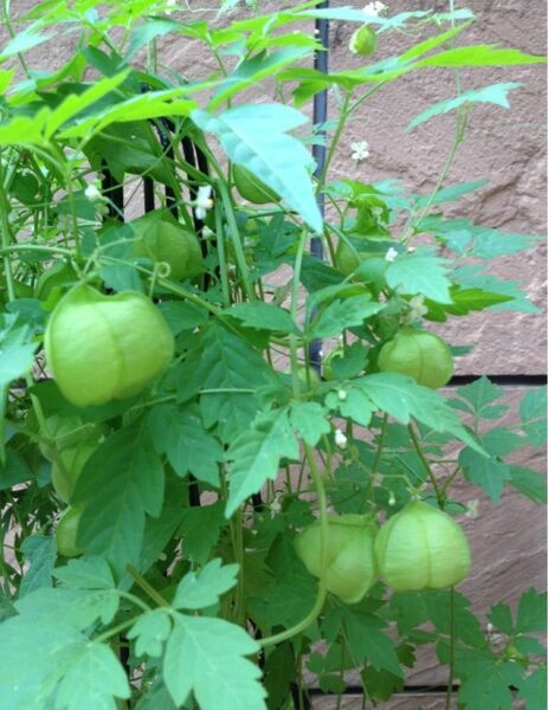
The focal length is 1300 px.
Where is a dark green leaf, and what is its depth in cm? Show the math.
Pixel: (258, 456)
Edges: (226, 515), (287, 411)
Size in pixels = √((287 - 226)² + (515 - 411)²) = 121 px
True size ≈ 3.1 cm
Depth = focal length × true size / size in pixels = 1300 × 3.1 / 121 = 33.3 cm
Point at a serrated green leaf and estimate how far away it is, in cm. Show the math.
Pixel: (118, 496)
Edges: (107, 559), (135, 424)
Size in pixels = √((135 - 107)² + (559 - 424)²) = 138 px
True size ≈ 3.9 cm
Depth = focal length × true size / size in pixels = 1300 × 3.9 / 138 = 36.7 cm
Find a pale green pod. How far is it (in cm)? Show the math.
Pixel: (105, 344)
Edges: (46, 354), (172, 336)
Size in pixels = √((172 - 46)² + (354 - 336)²) = 127 px
True size ≈ 3.2 cm
Depth = focal length × true size / size in pixels = 1300 × 3.2 / 127 = 32.8 cm
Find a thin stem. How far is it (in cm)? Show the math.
Pixel: (323, 560)
Edges: (297, 633), (311, 449)
Size in pixels = √((311 - 297)² + (633 - 449)²) = 185 px
True size ≈ 5.2 cm
Depth = focal length × true size / size in pixels = 1300 × 5.2 / 185 = 36.5 cm
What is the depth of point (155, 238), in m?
0.391
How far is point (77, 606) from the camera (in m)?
0.348
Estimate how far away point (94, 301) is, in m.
0.328
